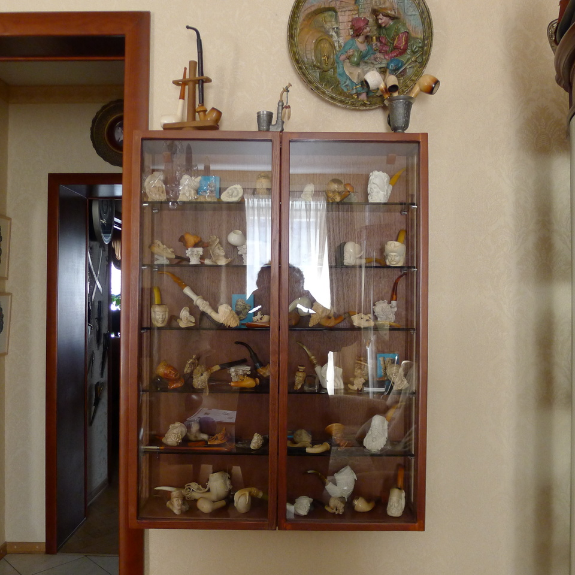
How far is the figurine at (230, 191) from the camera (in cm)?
113.5
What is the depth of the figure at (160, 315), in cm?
120.0
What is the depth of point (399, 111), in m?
1.100
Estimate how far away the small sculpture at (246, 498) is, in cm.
120.0
